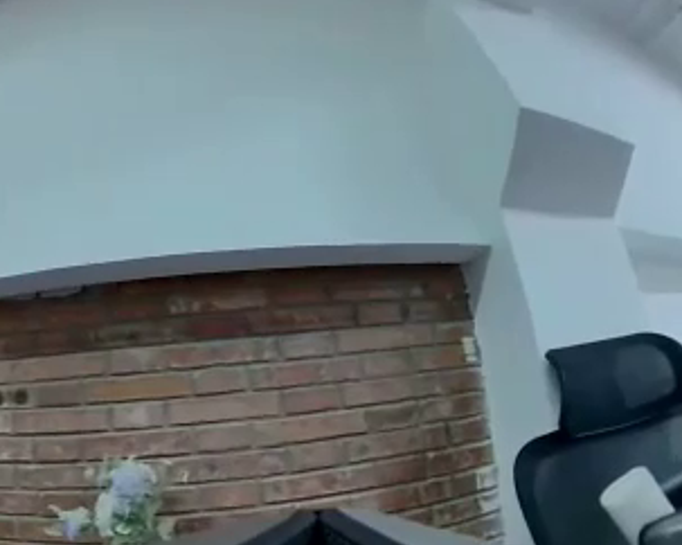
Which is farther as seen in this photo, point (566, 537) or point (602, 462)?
point (602, 462)

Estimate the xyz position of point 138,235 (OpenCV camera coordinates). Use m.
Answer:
(-0.368, -0.079, 0.566)

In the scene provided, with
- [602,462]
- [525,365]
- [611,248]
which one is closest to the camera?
[602,462]

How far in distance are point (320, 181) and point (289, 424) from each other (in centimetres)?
49.6

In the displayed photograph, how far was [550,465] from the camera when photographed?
44.9 cm

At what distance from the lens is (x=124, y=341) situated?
0.61m

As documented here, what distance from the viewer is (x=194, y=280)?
2.263ft

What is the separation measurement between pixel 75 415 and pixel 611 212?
1345 mm

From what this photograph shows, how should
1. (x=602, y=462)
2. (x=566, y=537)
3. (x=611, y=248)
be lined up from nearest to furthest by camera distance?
(x=566, y=537), (x=602, y=462), (x=611, y=248)

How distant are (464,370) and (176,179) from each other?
2.452ft

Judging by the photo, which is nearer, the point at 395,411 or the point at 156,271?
the point at 156,271

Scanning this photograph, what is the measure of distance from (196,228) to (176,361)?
0.27 meters

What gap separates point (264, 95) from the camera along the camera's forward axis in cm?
76.3

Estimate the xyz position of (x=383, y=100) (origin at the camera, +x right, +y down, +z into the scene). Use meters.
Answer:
(0.111, -0.437, 0.840)

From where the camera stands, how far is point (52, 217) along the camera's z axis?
54.3 cm

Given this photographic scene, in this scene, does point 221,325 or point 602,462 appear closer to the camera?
point 602,462

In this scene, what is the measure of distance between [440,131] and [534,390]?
2.091 ft

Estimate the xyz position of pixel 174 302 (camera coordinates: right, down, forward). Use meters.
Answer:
(-0.349, 0.056, 0.661)

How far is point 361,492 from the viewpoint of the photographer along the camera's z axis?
59.3 centimetres

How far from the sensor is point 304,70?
32.51 inches

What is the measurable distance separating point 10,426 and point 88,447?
0.654ft

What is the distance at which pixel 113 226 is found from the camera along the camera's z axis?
0.56 meters

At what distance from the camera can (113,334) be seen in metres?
0.60
